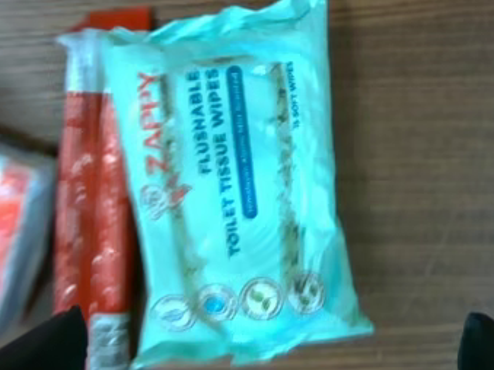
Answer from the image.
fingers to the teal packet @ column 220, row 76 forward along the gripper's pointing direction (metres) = 0.073
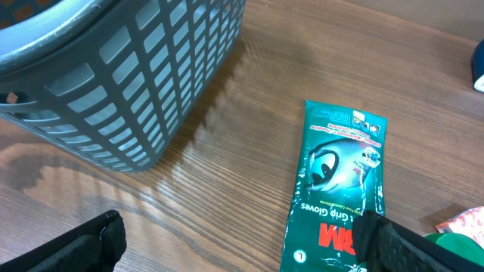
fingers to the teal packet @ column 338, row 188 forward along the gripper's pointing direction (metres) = 0.215
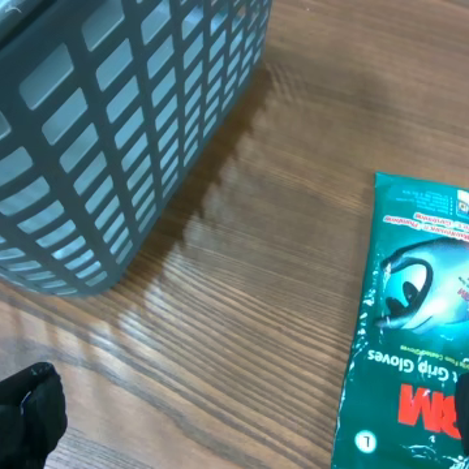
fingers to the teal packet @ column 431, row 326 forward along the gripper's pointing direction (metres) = 0.213
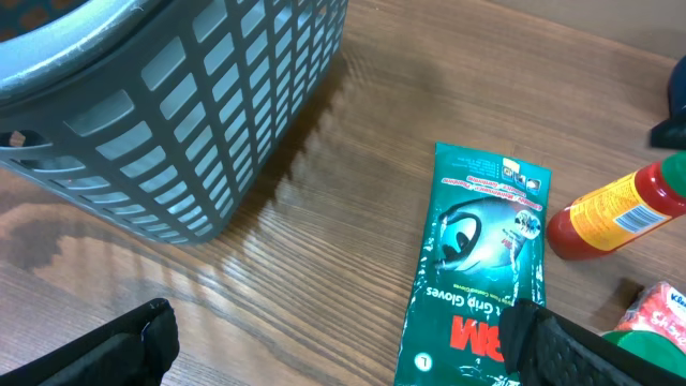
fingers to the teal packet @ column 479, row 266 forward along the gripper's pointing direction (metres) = 0.216
